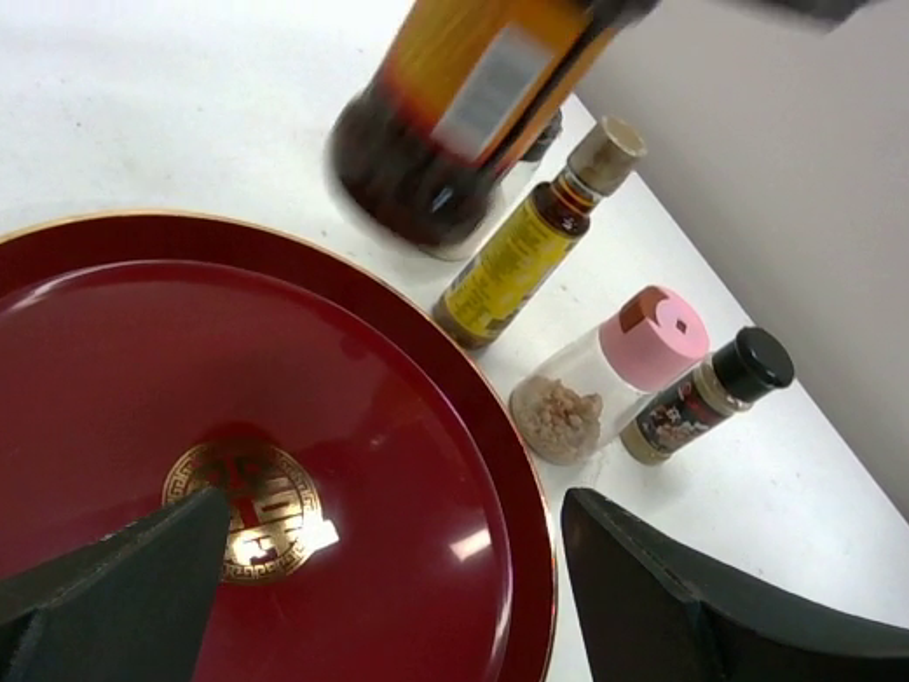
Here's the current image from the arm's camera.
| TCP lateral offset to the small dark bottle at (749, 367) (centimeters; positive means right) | 19.2 |
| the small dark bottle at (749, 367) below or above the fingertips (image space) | above |
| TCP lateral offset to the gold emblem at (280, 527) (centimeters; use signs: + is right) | -5.4 |
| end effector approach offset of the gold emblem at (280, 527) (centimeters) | 7.6 |
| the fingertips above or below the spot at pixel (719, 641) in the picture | above |
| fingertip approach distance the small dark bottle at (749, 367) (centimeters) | 18.4 |
